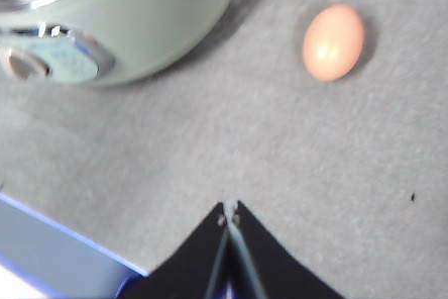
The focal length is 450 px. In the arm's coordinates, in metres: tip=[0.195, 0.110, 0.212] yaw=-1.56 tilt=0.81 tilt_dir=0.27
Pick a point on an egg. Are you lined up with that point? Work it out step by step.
Egg: at (333, 45)
Going straight down, the gripper lands at: (303, 277)
Offset right in the image: about 0.035 m
Offset up in the image: about 0.157 m
Image right, in the arm's axes = (cos(yaw), sin(yaw)) = (cos(-1.56), sin(-1.56)) = (0.011, -1.000)
Image up, in the arm's axes = (-sin(yaw), cos(yaw)) = (1.000, 0.011)
Move = offset right * image right + offset up * image up = 0.035 * (0.011, -1.000) + 0.157 * (1.000, 0.011) = (0.157, -0.033) m
Target = tip + move = (0.195, 0.110) + (0.157, -0.033) = (0.352, 0.077) m
Distance to move = sqrt(0.157^2 + (-0.033)^2) = 0.160 m
Lined up (within 0.02 m)? 0.160 >= 0.02, so no
